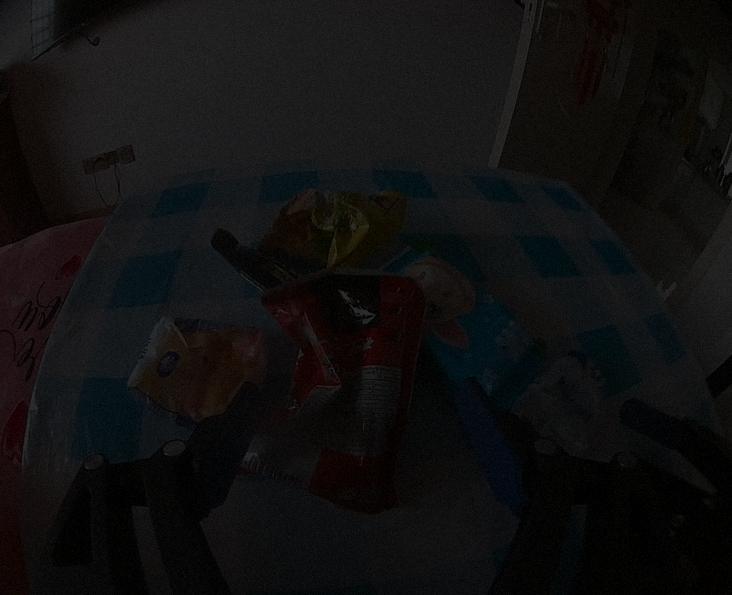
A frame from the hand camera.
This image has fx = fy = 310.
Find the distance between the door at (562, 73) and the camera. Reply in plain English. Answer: 69 cm or so.
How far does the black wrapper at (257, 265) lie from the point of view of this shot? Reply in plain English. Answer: Roughly 18 cm from the viewpoint.
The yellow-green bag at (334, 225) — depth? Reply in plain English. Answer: It's about 19 cm away.
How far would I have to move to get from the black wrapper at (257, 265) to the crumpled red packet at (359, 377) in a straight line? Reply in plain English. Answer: approx 10 cm
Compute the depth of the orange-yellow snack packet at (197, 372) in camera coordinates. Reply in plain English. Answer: 14 cm or so.
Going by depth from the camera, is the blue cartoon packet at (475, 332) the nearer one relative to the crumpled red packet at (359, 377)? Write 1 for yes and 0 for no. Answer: 0
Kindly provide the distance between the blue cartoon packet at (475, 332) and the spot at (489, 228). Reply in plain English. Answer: About 15 cm.
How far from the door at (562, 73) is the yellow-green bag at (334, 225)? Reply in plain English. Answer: Around 113 cm, point to point.
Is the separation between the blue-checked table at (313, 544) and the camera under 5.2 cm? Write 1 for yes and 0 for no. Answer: 0
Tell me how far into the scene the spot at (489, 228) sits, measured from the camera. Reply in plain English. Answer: Around 26 cm.
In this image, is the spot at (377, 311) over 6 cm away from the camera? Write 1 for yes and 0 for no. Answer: 1
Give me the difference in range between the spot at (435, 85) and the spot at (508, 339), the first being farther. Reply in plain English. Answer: That's about 90 cm.
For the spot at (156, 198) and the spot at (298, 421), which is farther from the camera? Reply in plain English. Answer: Looks like the spot at (156, 198).
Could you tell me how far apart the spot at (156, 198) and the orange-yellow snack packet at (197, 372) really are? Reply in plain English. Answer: That's roughly 23 cm.
